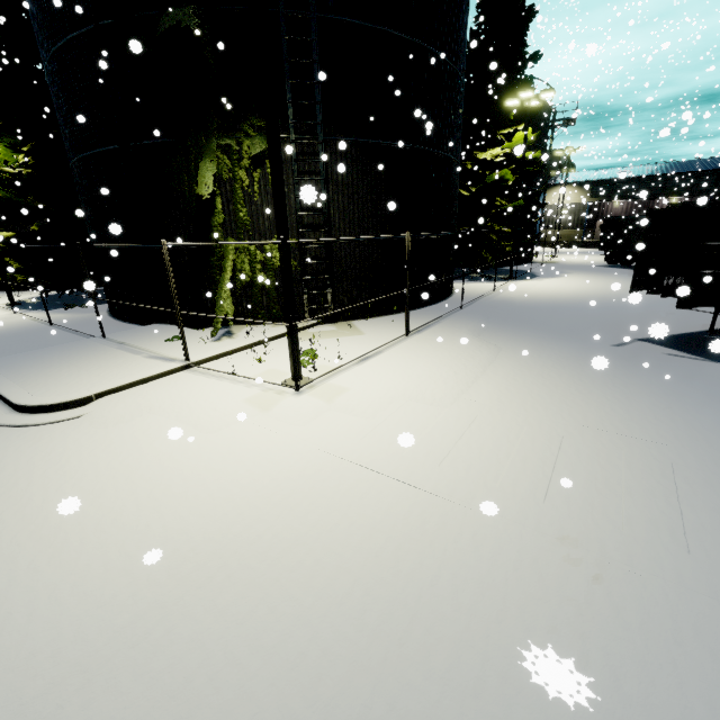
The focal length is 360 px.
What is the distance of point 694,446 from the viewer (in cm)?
562

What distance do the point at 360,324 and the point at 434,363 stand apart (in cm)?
470

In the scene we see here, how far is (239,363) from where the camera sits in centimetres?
954

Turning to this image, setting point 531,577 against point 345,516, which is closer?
point 531,577

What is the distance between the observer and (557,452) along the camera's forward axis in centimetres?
557

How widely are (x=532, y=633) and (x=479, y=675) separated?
0.62 meters

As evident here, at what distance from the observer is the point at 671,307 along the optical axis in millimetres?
14664

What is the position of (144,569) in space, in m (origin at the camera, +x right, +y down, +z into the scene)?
(-2.29, 2.23, 3.82)

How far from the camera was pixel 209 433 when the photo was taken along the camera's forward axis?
6.42 metres

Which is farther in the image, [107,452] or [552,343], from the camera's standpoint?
[552,343]

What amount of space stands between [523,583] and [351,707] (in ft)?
6.34

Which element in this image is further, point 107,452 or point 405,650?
point 107,452

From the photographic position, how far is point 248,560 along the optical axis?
3879mm

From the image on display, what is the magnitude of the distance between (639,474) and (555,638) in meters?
3.09

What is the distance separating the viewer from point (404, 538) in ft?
13.5

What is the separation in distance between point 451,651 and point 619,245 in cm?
3309

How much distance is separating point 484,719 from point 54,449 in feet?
23.3

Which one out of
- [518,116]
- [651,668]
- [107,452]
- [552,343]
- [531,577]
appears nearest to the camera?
[651,668]

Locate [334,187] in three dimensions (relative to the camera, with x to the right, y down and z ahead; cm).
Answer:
(-85, -578, 1205)

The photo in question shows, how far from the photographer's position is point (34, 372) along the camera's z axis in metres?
8.93

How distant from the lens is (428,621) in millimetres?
3234

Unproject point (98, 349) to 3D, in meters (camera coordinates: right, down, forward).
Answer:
(-7.78, -0.32, 10.71)

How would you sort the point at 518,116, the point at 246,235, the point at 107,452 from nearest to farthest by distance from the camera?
1. the point at 107,452
2. the point at 246,235
3. the point at 518,116
